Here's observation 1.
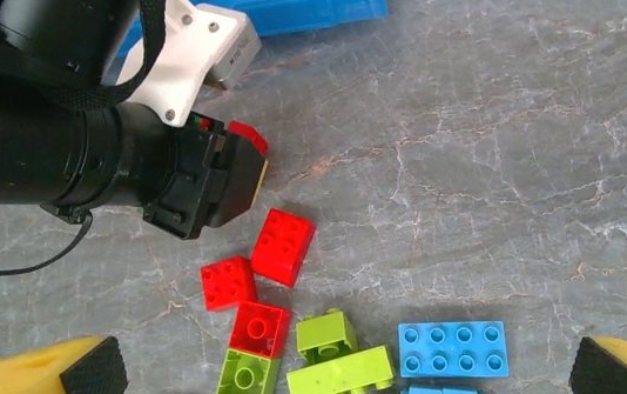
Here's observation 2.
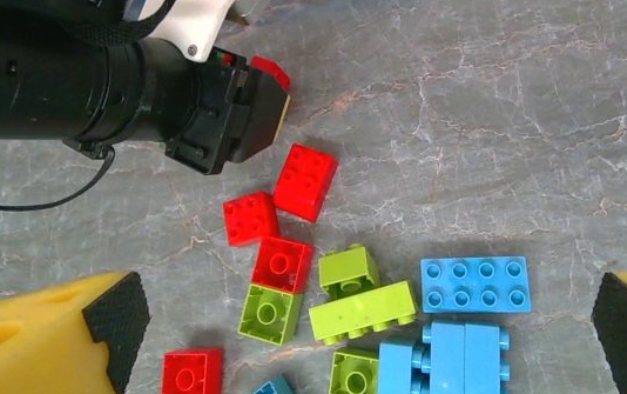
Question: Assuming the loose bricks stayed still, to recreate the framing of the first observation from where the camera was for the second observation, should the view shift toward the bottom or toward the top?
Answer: Toward the top

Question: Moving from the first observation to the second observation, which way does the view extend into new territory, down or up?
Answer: Down

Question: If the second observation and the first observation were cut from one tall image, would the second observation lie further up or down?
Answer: Down

